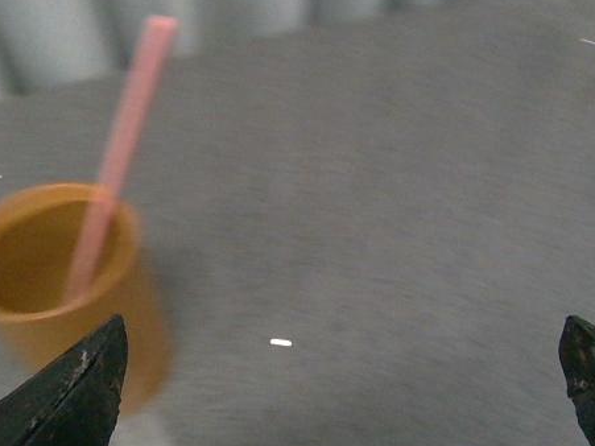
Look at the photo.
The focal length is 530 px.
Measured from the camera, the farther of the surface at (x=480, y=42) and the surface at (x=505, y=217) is the surface at (x=480, y=42).
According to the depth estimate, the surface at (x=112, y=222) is 25.6 centimetres from the camera.
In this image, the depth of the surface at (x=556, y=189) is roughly 47.9 centimetres.
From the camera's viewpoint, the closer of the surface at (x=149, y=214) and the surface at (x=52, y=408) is the surface at (x=52, y=408).
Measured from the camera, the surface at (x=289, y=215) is 43.5 centimetres away.
